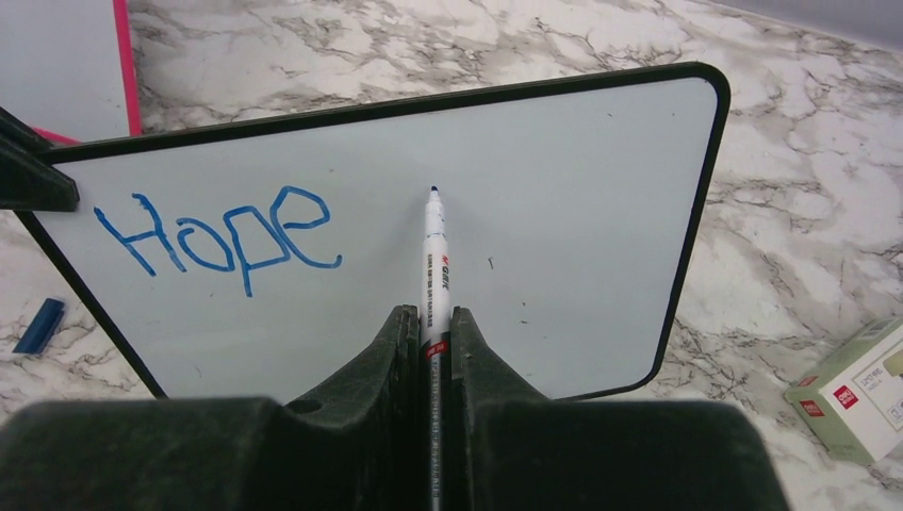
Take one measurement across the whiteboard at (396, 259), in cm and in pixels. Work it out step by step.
Actual span ≈ 29.8 cm
Endpoints: (83, 299), (697, 222)
Apparent span = √((697 − 83)² + (299 − 222)²) = 619 px
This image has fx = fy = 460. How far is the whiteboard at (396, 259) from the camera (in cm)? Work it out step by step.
Distance from the camera = focal length × actual span / apparent span = 460 × 29.8 / 619 = 22.1 cm
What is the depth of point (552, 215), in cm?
22.1
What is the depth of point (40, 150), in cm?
17.3
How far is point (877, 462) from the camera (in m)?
0.334
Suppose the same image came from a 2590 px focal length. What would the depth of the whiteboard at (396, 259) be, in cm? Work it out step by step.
Distance from the camera = focal length × actual span / apparent span = 2590 × 29.8 / 619 = 124.7 cm
